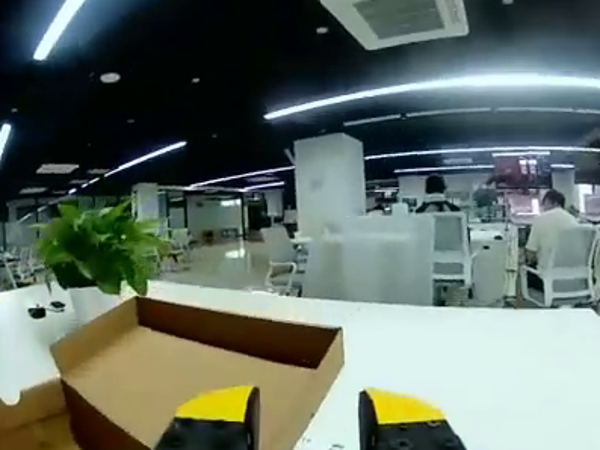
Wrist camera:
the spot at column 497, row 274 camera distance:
2.3 m
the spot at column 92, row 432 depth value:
0.2 m
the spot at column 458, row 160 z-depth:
5.0 m
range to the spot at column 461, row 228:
2.1 m
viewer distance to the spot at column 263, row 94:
3.6 m
